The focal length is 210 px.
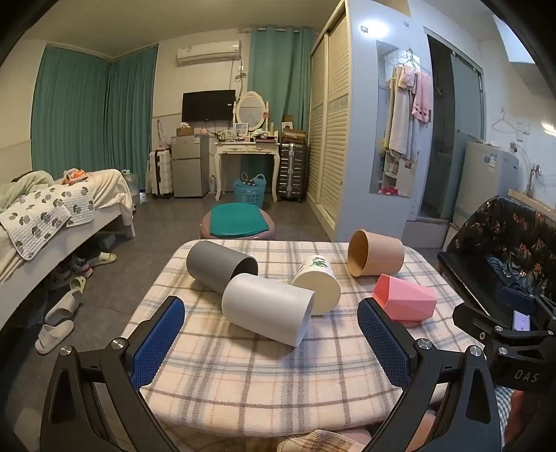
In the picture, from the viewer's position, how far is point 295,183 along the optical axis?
2.493 meters

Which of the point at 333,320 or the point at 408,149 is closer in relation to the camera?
the point at 333,320

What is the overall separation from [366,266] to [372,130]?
49.19 inches

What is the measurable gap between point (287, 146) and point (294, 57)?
54.65 inches

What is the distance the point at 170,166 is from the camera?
2442 millimetres

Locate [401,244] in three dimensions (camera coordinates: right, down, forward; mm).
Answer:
(246, 12, 349)

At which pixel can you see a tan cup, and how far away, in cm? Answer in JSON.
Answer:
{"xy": [375, 257], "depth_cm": 33.4}

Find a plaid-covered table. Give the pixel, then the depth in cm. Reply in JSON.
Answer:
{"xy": [243, 376], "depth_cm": 20.2}

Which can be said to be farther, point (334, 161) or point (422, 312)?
point (334, 161)

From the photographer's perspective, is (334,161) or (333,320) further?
(334,161)

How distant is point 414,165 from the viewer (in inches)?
50.24

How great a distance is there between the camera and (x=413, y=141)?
114.4 centimetres

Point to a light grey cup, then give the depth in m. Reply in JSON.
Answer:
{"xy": [266, 309], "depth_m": 0.225}

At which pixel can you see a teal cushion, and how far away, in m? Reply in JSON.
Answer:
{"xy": [238, 219], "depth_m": 0.727}

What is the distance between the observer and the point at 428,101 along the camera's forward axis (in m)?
0.982

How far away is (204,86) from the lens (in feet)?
7.479

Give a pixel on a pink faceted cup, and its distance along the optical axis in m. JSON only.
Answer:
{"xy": [405, 301], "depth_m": 0.243}

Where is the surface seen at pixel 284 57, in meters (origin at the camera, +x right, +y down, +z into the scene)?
(0.184, -2.409, 2.100)

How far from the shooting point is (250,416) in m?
0.156

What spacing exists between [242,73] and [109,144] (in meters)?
2.386

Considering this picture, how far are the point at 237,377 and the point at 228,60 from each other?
3.259 meters

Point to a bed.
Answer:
(52,216)

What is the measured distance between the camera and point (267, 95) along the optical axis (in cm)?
235.7
